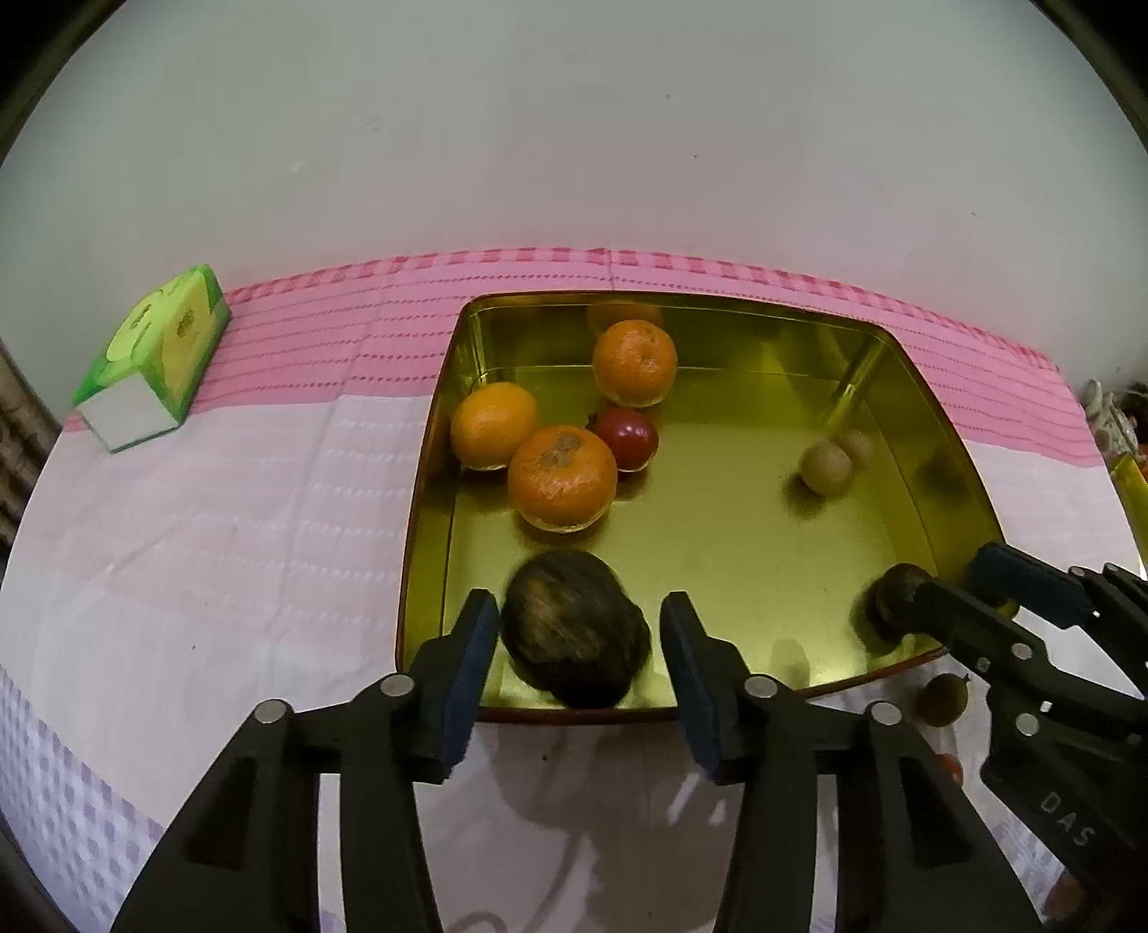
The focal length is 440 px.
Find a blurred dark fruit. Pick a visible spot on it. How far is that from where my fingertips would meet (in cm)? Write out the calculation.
Where the fingertips would meet: pixel (577, 601), depth ≈ 13.1 cm
Blurred dark fruit: pixel (574, 636), depth ≈ 10.2 cm
Forward = object depth - fingertip depth = 10.2 - 13.1 = -2.9 cm
Right of the fingertips ≈ -0.1 cm
Down from the fingertips ≈ 0.1 cm
Total distance = sqrt(forward^2 + right^2 + down^2) = sqrt((-2.9)^2 + (-0.1)^2 + 0.1^2) = 2.9 cm
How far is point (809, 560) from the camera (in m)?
0.175
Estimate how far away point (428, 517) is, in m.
0.140
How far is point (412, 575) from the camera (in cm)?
11.9
